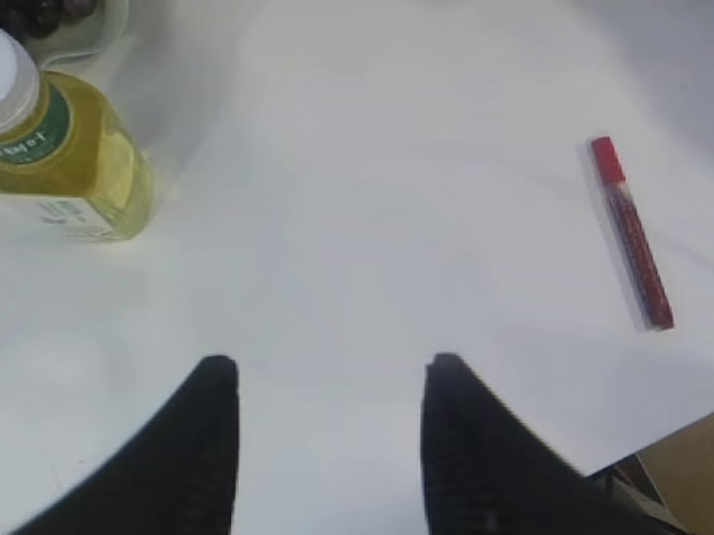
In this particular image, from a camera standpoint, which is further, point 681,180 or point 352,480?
point 681,180

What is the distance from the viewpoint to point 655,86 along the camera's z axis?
0.503 metres

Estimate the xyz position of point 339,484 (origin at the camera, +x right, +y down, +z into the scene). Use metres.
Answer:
(-0.011, 0.132, 0.447)

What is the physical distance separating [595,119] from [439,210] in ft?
0.415

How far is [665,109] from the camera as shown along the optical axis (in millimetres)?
501

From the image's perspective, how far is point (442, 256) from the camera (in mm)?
472

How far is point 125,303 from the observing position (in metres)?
0.448

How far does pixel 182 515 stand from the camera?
8.0 cm

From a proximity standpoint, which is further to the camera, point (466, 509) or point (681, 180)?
point (681, 180)

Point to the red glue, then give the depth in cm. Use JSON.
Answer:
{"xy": [633, 255], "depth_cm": 47.8}

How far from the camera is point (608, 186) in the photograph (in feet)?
1.595

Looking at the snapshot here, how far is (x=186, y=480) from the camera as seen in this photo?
83 millimetres

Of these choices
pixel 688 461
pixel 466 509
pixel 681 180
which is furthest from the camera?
pixel 688 461

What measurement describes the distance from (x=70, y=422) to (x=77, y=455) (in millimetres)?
20

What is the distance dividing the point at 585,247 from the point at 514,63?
135mm

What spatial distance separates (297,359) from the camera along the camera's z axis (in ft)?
1.489

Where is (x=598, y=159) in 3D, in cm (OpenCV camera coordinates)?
(16.1, -7.3, 48.7)

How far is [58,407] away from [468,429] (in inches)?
15.71
